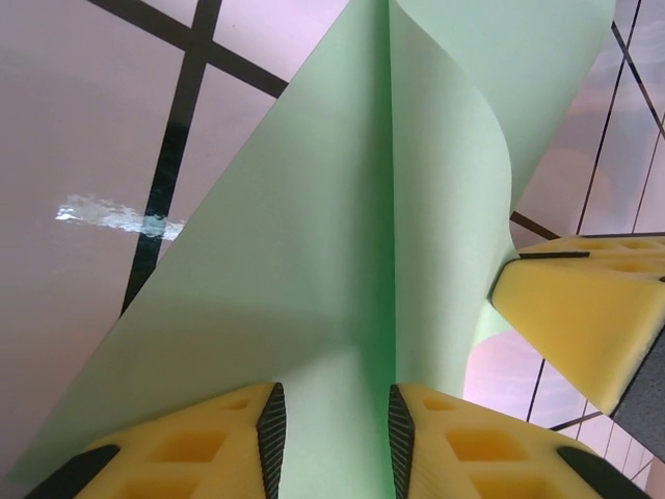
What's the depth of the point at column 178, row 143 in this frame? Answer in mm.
Maybe 71 millimetres.
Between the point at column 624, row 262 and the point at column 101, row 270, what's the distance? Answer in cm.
Roughly 12.3 centimetres in a straight line.
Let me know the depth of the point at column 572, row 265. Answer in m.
Looks like 0.108 metres.
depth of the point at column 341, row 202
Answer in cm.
Its depth is about 9.7 centimetres.
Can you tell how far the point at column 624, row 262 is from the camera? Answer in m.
Somewhere near 0.108 metres.
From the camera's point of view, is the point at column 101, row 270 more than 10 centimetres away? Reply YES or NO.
NO
